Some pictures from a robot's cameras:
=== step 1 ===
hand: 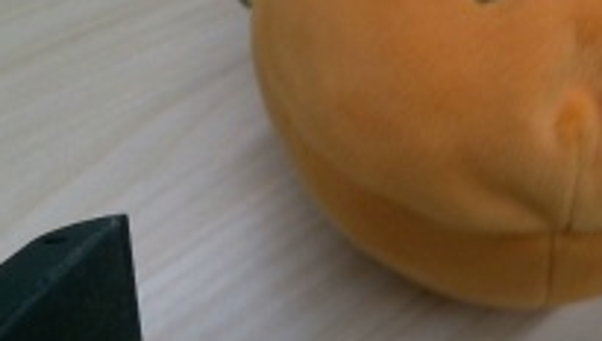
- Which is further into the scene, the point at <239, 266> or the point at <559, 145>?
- the point at <239, 266>
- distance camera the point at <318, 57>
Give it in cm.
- 13.2 centimeters
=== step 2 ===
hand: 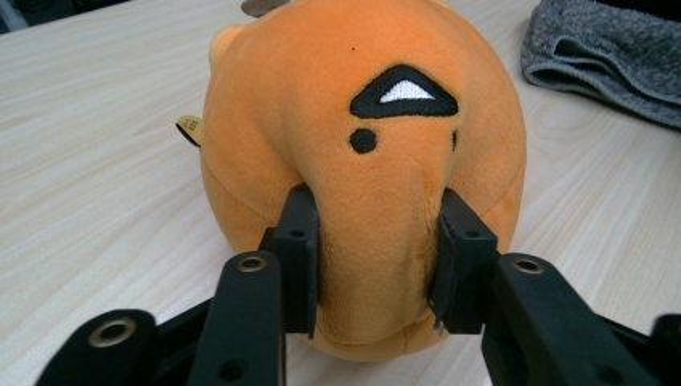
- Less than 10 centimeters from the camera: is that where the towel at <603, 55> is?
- nope
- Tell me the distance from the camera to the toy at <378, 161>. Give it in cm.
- 8.1 centimeters
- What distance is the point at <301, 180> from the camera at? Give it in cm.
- 9.7 centimeters
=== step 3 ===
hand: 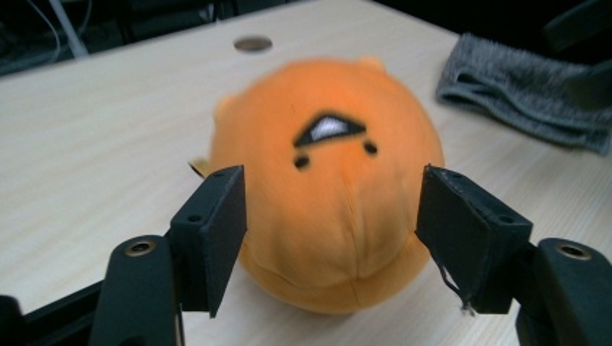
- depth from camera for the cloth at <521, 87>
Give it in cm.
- 31.3 centimeters
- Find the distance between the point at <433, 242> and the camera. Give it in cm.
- 9.4 centimeters
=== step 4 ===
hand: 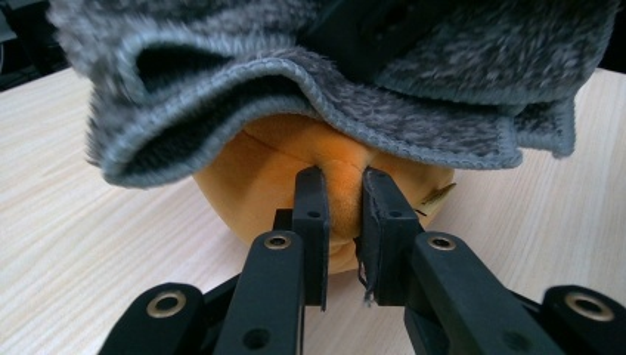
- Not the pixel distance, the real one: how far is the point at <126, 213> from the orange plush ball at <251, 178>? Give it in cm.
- 14.9 centimeters
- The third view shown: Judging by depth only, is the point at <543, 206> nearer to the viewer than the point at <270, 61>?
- yep
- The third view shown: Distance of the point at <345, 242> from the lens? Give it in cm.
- 11.9 centimeters
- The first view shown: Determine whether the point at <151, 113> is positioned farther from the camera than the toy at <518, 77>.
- yep
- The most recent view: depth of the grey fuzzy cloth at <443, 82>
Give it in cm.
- 10.0 centimeters
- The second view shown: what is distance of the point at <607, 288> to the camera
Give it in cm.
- 16.8 centimeters
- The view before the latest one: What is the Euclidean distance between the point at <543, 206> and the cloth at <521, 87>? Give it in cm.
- 14.2 centimeters
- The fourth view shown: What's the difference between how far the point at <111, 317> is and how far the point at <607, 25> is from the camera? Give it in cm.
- 7.8 centimeters
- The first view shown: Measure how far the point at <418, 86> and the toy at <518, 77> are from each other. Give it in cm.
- 1.8 centimeters
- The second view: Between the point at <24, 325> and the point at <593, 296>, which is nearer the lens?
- the point at <24, 325>
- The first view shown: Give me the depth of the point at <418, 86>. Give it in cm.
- 11.8 centimeters
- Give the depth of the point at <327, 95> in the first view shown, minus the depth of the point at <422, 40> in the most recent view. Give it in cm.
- 3.3 centimeters
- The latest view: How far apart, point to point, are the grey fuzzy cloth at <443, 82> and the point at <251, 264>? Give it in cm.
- 8.0 centimeters
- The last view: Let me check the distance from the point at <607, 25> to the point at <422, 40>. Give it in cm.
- 4.5 centimeters
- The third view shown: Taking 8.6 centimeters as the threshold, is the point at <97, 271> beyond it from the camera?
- yep
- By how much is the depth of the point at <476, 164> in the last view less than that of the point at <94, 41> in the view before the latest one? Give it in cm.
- 162.4 centimeters
